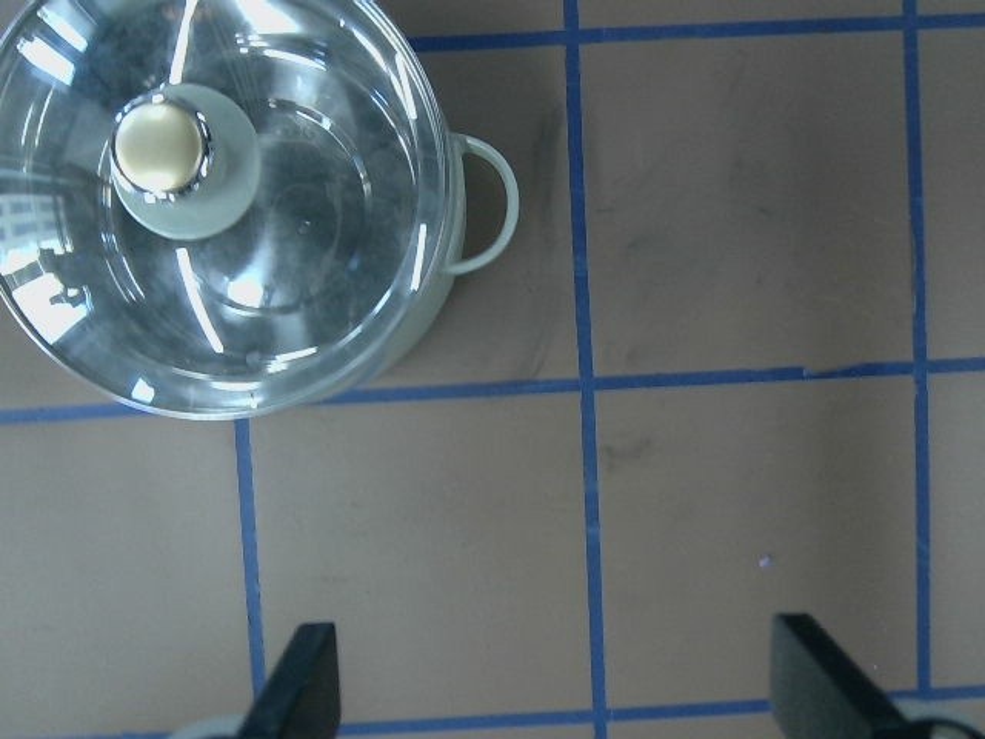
- How should I move, left or right, to get my gripper in line with the pot at (234, 183)?
- Left
- Up-down offset from the TCP line to the pot at (234, 183), per the wrist camera?
- Up by 126 mm
- how far in front of the tool tip is the pot at (234, 183), along the approach
- ~171 mm
